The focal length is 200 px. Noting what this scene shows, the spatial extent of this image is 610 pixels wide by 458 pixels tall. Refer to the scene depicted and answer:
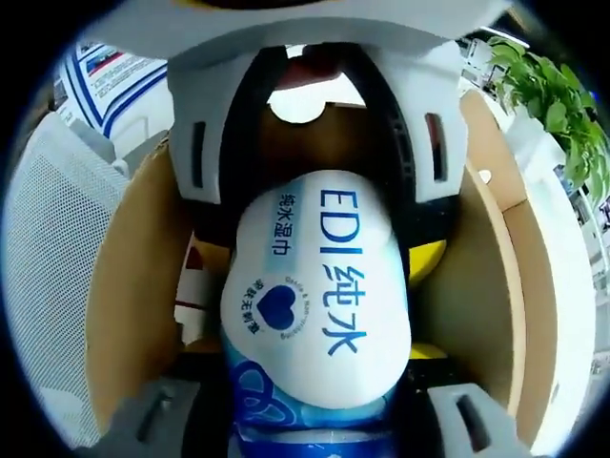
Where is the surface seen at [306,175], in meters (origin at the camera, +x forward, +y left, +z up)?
(0.098, 0.004, 0.036)

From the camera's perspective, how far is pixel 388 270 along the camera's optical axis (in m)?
0.077

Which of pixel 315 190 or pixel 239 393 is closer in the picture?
pixel 239 393

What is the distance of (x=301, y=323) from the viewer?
66 mm

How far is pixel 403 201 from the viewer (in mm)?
72

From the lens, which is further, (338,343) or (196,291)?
(196,291)

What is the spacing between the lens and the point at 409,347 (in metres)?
0.067

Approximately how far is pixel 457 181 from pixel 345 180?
0.053 m

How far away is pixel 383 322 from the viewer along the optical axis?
0.067 meters

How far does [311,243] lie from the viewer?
8.0cm

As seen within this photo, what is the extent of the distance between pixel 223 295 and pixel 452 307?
10.3cm

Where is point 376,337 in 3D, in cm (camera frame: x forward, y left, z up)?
(6.4, -2.2, -3.3)

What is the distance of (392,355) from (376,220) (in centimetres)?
5.6

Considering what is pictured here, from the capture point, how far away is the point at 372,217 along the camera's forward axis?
8.6 centimetres

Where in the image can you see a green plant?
(553, 86)

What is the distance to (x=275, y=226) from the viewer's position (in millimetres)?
85
